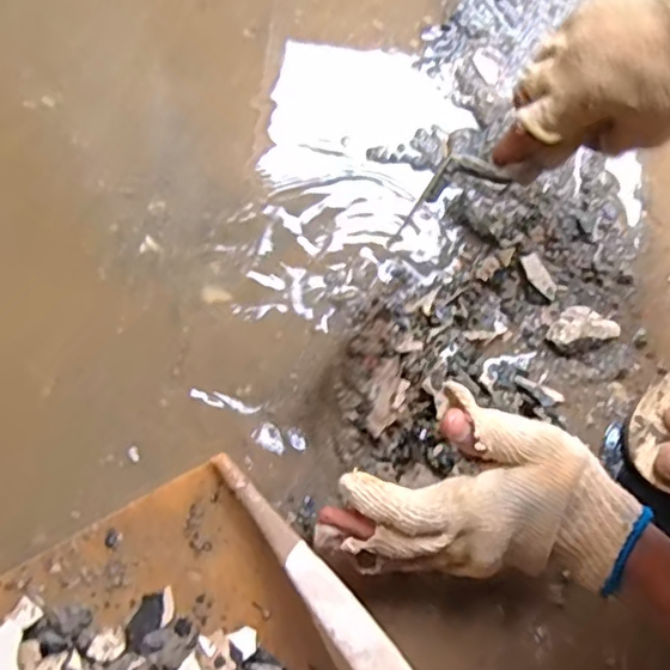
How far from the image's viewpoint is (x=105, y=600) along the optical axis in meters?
0.421

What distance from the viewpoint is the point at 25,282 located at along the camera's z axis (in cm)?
48.4

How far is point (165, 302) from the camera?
48.0cm

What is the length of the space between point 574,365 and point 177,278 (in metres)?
0.284

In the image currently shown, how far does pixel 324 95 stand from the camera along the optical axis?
0.515 metres

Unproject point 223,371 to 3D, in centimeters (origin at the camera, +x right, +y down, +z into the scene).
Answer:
(-7.6, 2.5, 46.9)

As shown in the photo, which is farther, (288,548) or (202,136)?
(202,136)

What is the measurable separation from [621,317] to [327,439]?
22.8cm

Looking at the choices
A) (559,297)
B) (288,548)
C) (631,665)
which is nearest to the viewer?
(288,548)

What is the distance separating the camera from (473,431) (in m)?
0.364

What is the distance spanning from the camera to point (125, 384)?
46.4 cm

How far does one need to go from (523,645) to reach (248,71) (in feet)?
1.460

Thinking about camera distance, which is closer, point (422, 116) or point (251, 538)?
point (251, 538)

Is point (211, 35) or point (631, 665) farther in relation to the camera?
point (211, 35)

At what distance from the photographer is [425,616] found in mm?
432

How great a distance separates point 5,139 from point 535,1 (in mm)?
424

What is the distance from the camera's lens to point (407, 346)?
0.450m

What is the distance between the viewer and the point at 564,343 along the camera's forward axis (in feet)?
1.549

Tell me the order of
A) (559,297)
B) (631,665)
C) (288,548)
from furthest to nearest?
(559,297) → (631,665) → (288,548)

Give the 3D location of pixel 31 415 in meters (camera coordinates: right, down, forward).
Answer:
(-0.204, 0.054, 0.463)

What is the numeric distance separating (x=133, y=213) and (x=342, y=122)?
0.549ft

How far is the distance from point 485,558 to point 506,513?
3.1 centimetres

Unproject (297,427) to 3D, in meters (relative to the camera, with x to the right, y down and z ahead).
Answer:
(-0.025, 0.062, 0.461)
